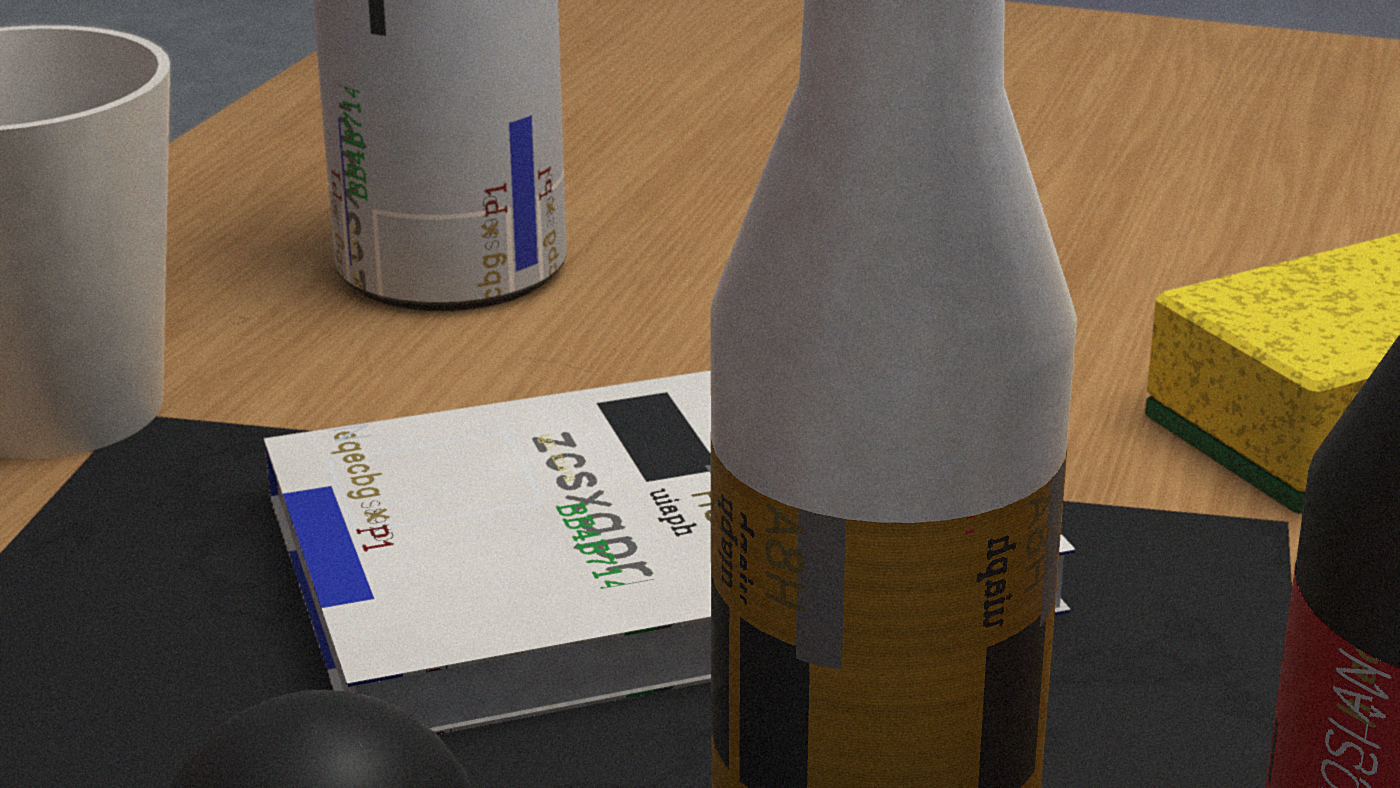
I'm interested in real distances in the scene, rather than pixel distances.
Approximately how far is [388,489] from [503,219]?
0.15m

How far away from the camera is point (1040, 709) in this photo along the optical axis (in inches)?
15.47

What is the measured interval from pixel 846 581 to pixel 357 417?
302 millimetres

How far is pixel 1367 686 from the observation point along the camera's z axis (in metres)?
0.34

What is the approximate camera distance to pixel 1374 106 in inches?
33.95

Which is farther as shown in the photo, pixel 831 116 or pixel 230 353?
pixel 230 353

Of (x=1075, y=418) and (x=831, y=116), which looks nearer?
(x=831, y=116)

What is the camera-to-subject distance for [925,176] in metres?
0.34

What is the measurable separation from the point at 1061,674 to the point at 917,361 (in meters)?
0.20

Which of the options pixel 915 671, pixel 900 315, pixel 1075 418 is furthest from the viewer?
pixel 1075 418

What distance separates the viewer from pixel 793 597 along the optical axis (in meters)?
0.37

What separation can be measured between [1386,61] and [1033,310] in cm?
61.1

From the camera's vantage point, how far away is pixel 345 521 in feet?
1.81

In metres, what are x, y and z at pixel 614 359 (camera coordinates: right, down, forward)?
(-0.025, -0.010, 0.671)

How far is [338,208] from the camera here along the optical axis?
701mm

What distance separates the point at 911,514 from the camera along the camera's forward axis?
356mm

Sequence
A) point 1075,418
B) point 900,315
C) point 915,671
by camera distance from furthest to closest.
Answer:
point 1075,418, point 915,671, point 900,315

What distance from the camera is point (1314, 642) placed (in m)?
0.35

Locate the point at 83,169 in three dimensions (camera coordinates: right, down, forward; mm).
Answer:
(-157, -57, 578)

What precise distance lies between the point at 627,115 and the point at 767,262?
51.2cm

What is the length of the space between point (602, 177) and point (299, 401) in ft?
0.62

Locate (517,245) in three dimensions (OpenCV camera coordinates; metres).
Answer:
(-0.056, -0.046, 0.697)

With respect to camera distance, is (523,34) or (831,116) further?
(523,34)
